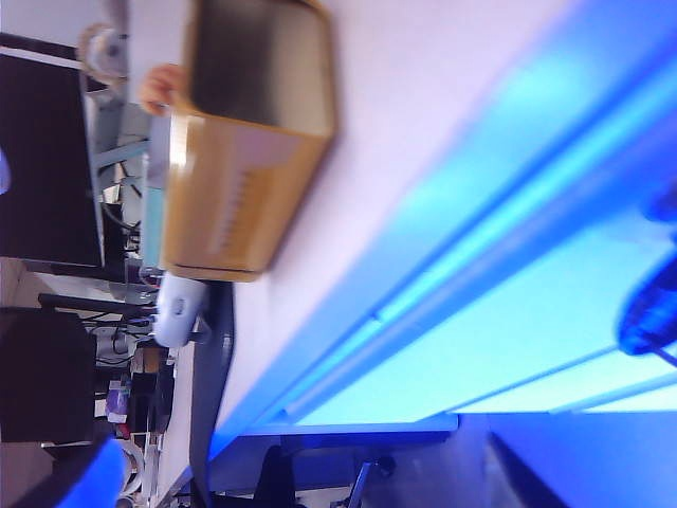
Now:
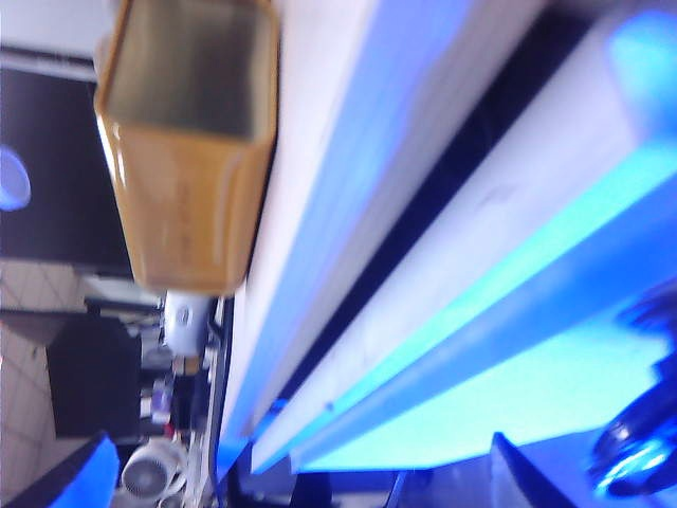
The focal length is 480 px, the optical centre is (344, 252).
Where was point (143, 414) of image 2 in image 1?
[97, 414]
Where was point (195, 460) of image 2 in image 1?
[152, 462]
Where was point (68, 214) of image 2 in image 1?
[35, 203]
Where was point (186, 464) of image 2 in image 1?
[143, 466]
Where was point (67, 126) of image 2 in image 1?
[43, 112]
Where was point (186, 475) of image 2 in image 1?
[142, 478]
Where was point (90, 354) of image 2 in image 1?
[43, 351]
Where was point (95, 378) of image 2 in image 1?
[48, 377]
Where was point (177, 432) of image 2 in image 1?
[132, 434]
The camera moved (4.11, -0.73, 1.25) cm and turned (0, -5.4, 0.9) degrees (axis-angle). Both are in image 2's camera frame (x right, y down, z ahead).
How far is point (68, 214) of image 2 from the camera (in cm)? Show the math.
Same point in image 1: (35, 203)
Lens distortion: small
Corrected for the turn = (35, 203) rotated by (0, 5.4, -0.9) degrees = (95, 210)
Parallax in x = 95 - 68 = 27 px
Pixels from centre = 95 - 344 = -249 px
Depth = (focal length · move right - pixels from centre · move ahead) / parallax = (480 · 4.11 - (-249) · 1.25) / 27 = (1972.8 - (-311.25)) / 27 = 2284.05 / 27 = 84.6 cm
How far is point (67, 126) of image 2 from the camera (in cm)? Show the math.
Same point in image 1: (43, 112)
Lens distortion: small
Corrected for the turn = (43, 112) rotated by (0, 5.4, -0.9) degrees = (101, 123)
Parallax in x = 101 - 67 = 34 px
Pixels from centre = 101 - 344 = -243 px
Depth = (focal length · move right - pixels from centre · move ahead) / parallax = (480 · 4.11 - (-243) · 1.25) / 34 = (1972.8 - (-303.75)) / 34 = 2276.55 / 34 = 67.0 cm
